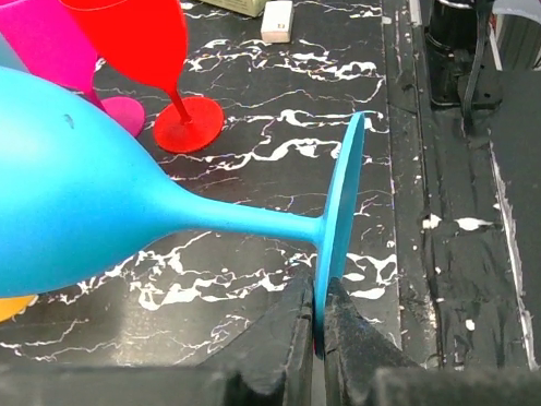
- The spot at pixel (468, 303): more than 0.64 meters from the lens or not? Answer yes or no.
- no
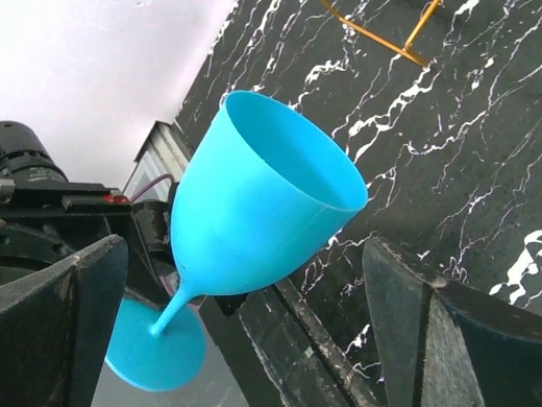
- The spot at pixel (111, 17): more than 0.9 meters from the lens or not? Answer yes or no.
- no
